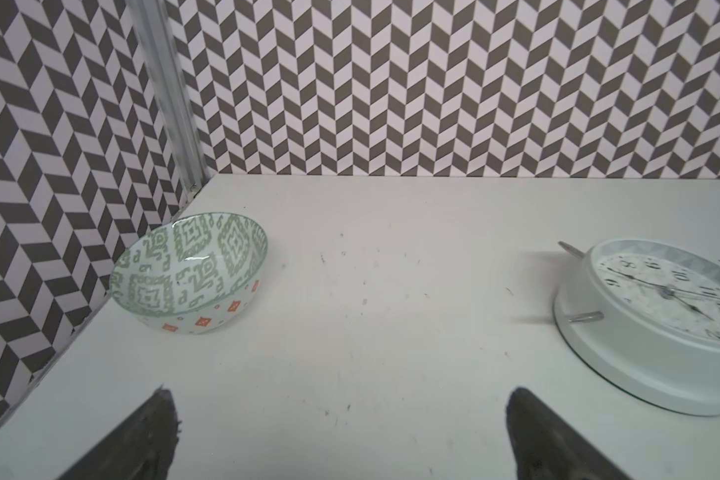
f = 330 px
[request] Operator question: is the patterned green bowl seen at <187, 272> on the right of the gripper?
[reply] no
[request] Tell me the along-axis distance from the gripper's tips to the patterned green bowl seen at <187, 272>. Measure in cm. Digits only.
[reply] 19.9
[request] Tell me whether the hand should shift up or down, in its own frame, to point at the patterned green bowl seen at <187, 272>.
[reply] down
